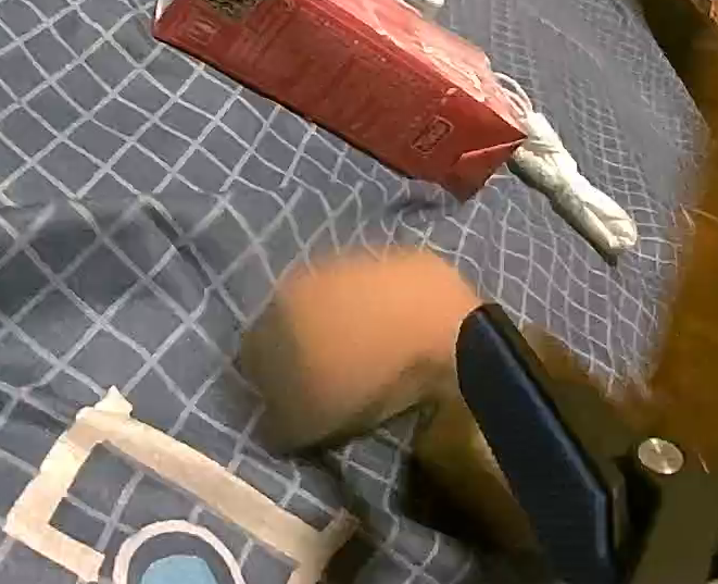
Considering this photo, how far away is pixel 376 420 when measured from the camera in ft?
0.47

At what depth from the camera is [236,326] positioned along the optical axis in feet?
0.47

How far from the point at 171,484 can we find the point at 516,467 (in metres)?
0.06

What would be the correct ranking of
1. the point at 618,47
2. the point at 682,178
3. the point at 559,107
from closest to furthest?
the point at 559,107 → the point at 682,178 → the point at 618,47

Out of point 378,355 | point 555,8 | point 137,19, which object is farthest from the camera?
point 555,8

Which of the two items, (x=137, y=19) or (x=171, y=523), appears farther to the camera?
(x=137, y=19)

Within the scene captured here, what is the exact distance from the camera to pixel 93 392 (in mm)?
113

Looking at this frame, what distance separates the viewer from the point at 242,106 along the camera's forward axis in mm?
186

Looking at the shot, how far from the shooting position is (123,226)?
0.440ft

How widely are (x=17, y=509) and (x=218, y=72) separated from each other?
5.45 inches

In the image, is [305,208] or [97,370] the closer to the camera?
[97,370]

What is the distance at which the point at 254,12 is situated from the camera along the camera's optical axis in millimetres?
178

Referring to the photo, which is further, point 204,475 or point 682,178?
point 682,178

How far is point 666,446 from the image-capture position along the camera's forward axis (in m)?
0.08

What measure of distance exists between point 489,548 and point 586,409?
3.36 inches

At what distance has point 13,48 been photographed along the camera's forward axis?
137mm

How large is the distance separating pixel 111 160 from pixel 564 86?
1.236 ft

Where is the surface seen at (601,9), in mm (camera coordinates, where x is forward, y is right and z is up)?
(689, 294, 304)

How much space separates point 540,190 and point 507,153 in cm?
7.4

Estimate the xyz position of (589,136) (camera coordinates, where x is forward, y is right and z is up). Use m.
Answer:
(0.406, 0.151, 0.091)

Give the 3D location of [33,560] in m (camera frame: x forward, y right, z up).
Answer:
(0.091, -0.048, -0.045)

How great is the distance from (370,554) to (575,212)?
0.21m

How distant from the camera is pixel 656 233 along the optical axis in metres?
0.39
